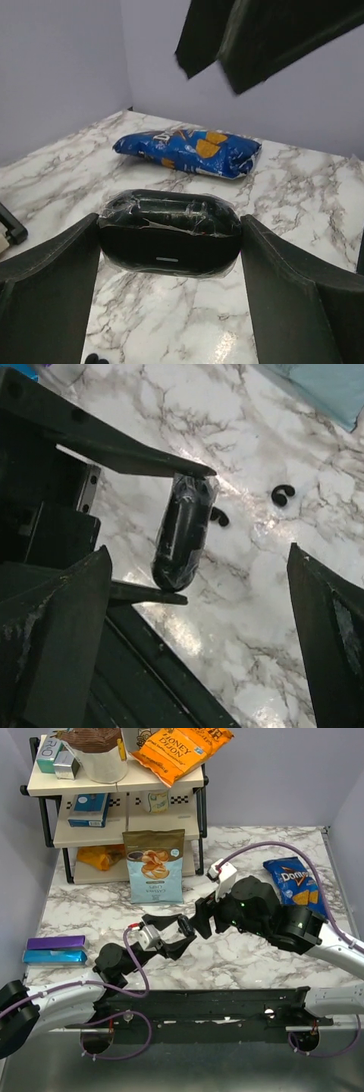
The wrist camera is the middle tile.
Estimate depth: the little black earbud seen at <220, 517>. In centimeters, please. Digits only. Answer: 44.3
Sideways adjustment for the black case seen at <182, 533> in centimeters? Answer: left 1.0
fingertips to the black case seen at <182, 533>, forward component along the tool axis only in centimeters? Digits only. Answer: 4.0
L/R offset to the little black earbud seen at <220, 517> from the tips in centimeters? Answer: right 1.4
